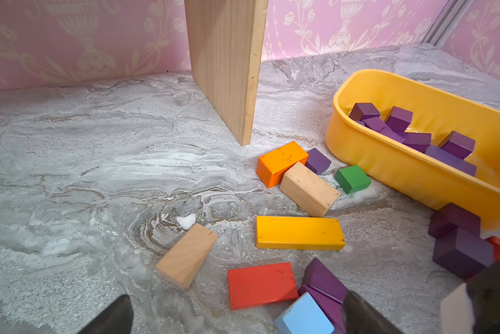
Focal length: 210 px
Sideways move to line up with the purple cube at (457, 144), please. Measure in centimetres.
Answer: Right by 30.2 cm.
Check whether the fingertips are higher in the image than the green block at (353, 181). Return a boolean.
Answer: False.
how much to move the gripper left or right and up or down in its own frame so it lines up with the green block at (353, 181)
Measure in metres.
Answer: Right by 0.144 m and down by 0.033 m.
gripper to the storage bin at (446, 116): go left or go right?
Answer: Right.
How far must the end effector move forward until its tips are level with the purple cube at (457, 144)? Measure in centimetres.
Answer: 22.1 cm.
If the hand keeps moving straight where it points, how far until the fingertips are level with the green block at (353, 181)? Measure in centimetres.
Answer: 17.6 cm.
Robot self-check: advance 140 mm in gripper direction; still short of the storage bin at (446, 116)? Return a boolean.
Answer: True
